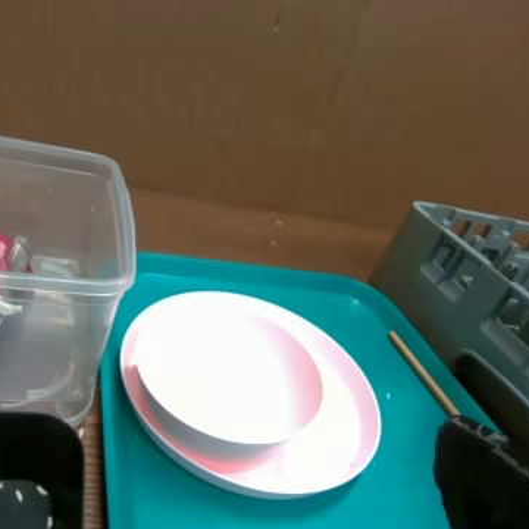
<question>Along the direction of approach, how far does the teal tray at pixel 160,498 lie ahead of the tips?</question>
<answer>Something like 0.107 meters.</answer>
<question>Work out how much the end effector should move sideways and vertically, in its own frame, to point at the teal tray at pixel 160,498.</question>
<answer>Move 0.026 meters left and 0.157 meters down.</answer>
